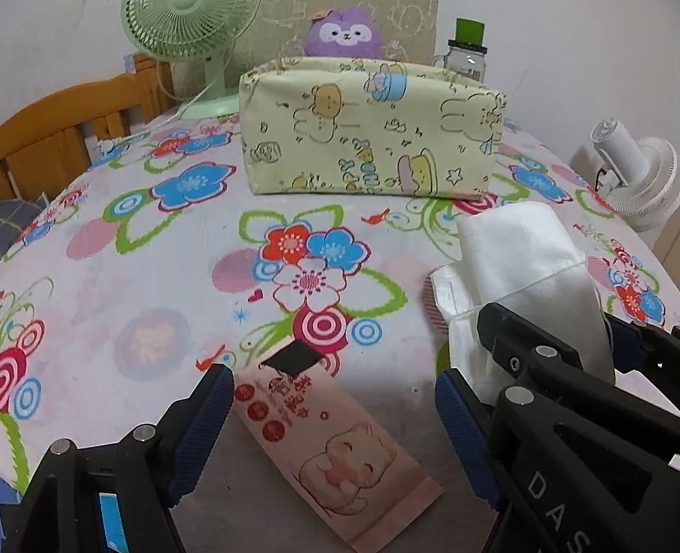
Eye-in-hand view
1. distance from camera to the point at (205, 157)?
31.9 cm
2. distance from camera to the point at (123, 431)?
10.8 cm
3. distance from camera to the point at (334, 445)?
10.7 cm
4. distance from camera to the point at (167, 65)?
50.1 cm
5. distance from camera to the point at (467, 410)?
7.9 cm
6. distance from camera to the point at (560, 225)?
11.3 cm
